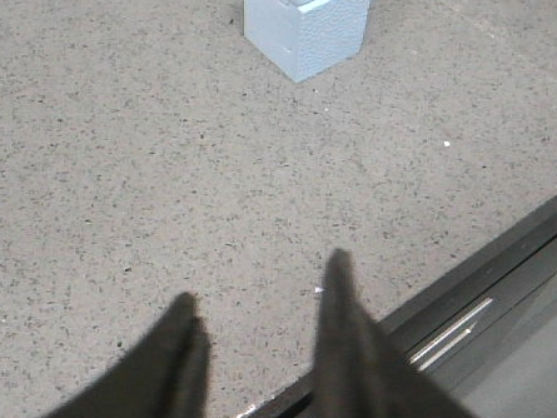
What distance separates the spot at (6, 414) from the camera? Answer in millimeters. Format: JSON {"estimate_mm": 279}
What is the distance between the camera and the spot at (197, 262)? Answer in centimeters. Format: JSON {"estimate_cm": 33.1}
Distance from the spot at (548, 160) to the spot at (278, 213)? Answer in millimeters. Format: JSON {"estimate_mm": 176}
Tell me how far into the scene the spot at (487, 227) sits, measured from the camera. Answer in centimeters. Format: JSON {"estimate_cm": 35.6}
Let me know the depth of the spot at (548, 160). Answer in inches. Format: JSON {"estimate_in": 15.3}
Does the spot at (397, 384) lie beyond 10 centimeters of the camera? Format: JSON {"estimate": false}
